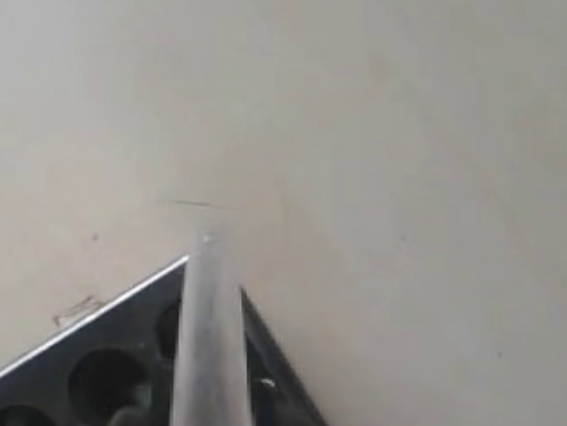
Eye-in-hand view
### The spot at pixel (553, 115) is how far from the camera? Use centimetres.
Roughly 33.0 centimetres from the viewpoint.

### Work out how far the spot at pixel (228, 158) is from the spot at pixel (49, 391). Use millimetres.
Straight line: 127 millimetres.

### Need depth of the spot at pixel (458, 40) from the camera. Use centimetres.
Its depth is about 33.2 centimetres.

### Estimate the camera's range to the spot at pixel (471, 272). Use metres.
I'd estimate 0.317 metres.

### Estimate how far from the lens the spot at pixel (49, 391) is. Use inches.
Roughly 8.3 inches.

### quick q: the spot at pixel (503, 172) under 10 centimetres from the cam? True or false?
False

